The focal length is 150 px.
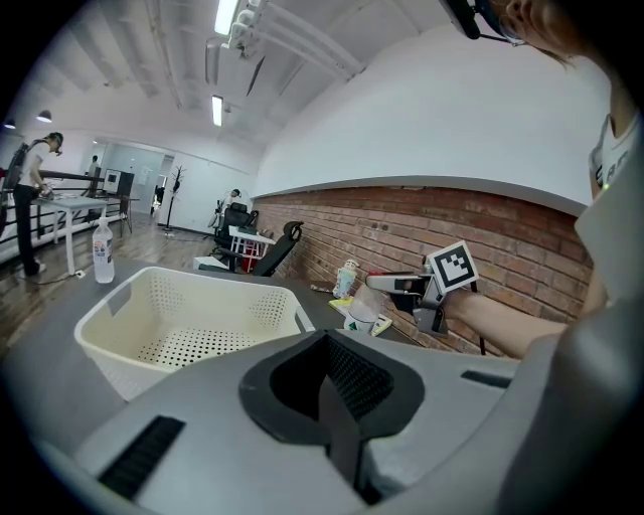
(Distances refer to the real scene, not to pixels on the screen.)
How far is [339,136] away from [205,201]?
4384 millimetres

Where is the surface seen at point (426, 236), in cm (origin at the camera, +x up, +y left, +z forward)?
(8.4, -46.9, 61.1)

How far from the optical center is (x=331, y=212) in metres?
1.179

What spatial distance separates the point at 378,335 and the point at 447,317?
401mm

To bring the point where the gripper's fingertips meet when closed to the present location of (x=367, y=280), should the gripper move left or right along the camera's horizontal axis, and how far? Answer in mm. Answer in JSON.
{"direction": "right", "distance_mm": 80}

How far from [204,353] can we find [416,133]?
3.636 ft

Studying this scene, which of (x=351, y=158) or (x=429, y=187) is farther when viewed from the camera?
(x=351, y=158)

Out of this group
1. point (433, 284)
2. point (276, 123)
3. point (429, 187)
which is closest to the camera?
point (433, 284)

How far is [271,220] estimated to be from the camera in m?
2.407

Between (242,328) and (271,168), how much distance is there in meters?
3.061

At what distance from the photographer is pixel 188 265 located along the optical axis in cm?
197.5

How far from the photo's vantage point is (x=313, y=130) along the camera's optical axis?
145.3cm

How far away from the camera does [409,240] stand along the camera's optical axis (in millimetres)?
674

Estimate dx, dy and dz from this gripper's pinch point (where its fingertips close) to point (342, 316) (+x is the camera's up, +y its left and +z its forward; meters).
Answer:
(-0.214, -0.080, 0.527)

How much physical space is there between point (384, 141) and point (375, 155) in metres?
0.097

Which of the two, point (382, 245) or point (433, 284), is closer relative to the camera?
point (433, 284)

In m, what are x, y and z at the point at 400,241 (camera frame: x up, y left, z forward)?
(0.067, -0.390, 0.708)

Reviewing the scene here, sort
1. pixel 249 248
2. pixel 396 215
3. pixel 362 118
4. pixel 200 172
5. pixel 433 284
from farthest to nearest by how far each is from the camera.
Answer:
pixel 200 172
pixel 249 248
pixel 362 118
pixel 396 215
pixel 433 284

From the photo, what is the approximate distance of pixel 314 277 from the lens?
1.222 meters

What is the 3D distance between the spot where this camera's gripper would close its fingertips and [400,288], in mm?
188

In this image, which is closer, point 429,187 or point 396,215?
point 429,187

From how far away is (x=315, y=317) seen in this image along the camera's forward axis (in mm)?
565

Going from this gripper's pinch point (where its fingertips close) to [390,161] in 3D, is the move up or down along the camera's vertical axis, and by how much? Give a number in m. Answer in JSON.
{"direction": "up", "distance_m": 0.520}

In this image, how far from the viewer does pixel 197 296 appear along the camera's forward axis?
0.299 metres

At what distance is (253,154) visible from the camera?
152.89 inches

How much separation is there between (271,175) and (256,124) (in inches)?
76.13

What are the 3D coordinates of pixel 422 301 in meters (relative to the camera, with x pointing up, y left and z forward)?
(-0.077, -0.166, 0.222)
